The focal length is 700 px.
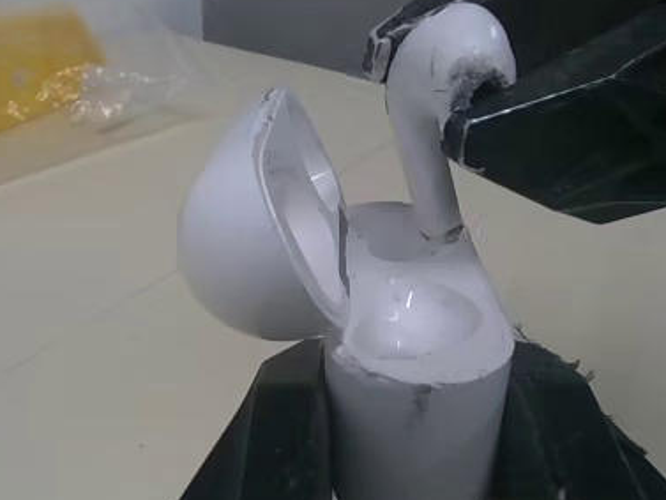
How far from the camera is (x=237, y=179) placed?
7.2 cm

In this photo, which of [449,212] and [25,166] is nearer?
[449,212]

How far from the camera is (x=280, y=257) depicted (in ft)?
0.238

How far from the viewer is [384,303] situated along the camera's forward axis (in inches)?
3.02

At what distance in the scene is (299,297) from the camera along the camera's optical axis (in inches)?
2.93

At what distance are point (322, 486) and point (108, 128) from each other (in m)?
0.475

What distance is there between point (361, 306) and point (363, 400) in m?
0.011

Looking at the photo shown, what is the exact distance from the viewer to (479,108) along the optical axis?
0.254 feet

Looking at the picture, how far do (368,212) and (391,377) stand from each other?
28 millimetres

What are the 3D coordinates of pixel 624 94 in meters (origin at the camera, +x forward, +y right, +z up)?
(0.076, 0.032, 0.017)

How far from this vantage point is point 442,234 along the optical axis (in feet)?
0.276

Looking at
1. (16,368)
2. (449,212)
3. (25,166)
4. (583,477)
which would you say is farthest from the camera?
(25,166)

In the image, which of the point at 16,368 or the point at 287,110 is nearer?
the point at 287,110

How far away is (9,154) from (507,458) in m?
0.438

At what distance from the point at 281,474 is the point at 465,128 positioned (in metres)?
0.042

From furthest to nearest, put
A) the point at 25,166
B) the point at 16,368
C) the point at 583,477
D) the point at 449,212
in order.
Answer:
the point at 25,166 → the point at 16,368 → the point at 449,212 → the point at 583,477

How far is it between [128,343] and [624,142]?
0.236 metres

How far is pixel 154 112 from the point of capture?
1.741ft

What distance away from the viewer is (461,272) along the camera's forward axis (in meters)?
0.081

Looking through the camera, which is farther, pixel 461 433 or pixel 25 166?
pixel 25 166

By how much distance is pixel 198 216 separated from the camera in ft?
0.241

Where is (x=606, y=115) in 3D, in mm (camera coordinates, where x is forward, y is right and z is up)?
(78, 31, 15)

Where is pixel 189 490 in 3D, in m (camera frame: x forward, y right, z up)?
(0.065, -0.014, -0.023)
